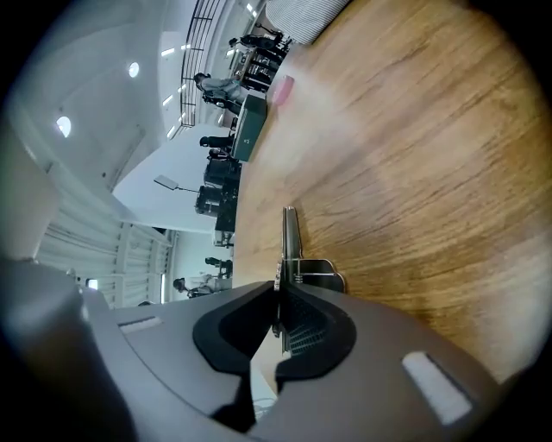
(1) distance from camera to the surface at 158,242? Roughly is fine. Tell me briefly.
Solution: I'd estimate 349 centimetres.
(2) The surface at 225,191 or the surface at 167,211: which one is farther away from the camera? Tell me briefly.
Solution: the surface at 167,211
(3) what's the real distance the surface at 230,142 to the surface at 158,242
Roughly is fine. Tell me briefly.
Solution: ~406 centimetres
(4) Can you tell how far the surface at 266,121 is from the camera? Roughly is fine. Tell me briefly.
Solution: Its depth is about 41 centimetres.
(5) depth from camera for the surface at 168,250
Roughly is fine. Tell me briefly.
Solution: Estimated at 454 centimetres.
(6) distance from camera to the surface at 208,288? Roughly is fine. Tell me briefly.
Solution: 217 centimetres or so.
(7) distance from the surface at 208,288 to the surface at 167,211? Roughly is fine. Tell me briefly.
Solution: I'd say 177 centimetres.
